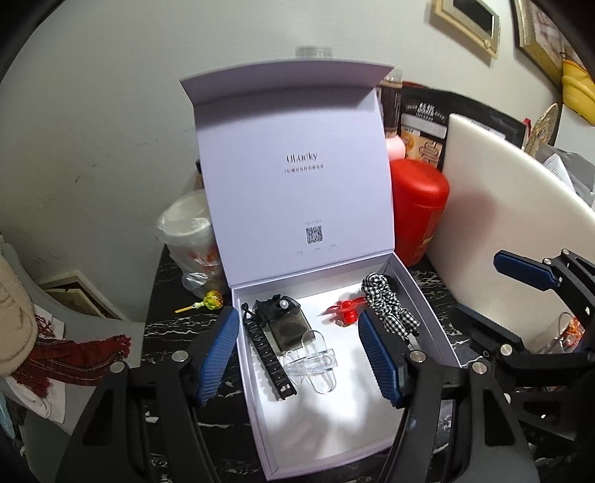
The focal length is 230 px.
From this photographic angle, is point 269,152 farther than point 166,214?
No

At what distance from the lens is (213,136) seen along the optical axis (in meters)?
0.215

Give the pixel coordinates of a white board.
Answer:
(502, 208)

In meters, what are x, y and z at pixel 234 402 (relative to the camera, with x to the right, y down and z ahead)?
(-0.074, 0.180, 0.221)

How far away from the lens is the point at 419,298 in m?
0.252

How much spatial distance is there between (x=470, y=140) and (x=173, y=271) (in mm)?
497

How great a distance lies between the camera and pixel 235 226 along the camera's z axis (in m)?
0.248

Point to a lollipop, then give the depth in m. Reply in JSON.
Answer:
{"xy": [210, 299], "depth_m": 0.298}

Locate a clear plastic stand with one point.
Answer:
(316, 364)

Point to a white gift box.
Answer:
[257,390]

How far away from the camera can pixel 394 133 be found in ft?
1.009

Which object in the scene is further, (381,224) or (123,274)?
(123,274)

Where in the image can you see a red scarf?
[74, 357]

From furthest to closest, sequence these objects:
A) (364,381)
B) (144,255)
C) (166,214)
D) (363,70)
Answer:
(144,255), (166,214), (364,381), (363,70)

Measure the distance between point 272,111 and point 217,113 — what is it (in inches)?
2.42

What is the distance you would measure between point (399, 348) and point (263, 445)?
0.183 metres

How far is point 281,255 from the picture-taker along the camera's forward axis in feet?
0.875

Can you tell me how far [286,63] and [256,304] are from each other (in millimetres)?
266

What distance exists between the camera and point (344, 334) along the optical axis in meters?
0.277

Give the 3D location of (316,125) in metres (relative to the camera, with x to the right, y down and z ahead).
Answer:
(0.022, -0.143, 0.230)

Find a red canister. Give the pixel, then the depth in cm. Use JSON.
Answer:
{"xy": [417, 216], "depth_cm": 26.6}

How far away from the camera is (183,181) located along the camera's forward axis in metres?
0.399

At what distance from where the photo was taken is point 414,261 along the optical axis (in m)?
0.330
